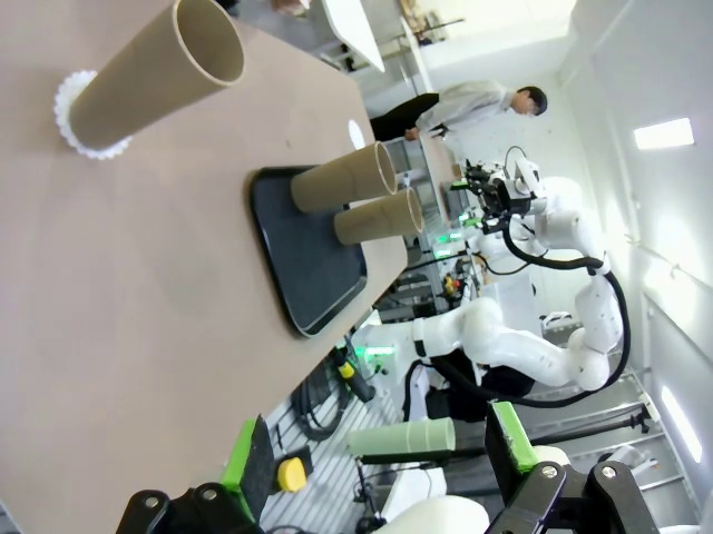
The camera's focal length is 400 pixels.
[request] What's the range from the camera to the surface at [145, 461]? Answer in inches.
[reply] Estimated at 11.9 in.
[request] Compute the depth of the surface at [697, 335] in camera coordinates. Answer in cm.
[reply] 231.8 cm, roughly.
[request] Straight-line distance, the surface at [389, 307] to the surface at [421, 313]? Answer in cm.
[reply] 45.5 cm or so.
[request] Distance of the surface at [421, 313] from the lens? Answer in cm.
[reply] I'd say 253.9 cm.
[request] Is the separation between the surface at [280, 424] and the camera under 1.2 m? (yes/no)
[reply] Yes
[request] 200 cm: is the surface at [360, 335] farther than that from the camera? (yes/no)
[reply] No
